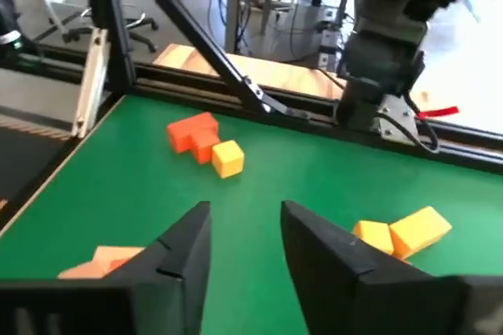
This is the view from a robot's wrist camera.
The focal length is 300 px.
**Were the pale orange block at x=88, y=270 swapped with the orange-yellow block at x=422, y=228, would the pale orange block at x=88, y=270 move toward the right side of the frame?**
yes

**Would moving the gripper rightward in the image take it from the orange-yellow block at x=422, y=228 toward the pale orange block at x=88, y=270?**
no

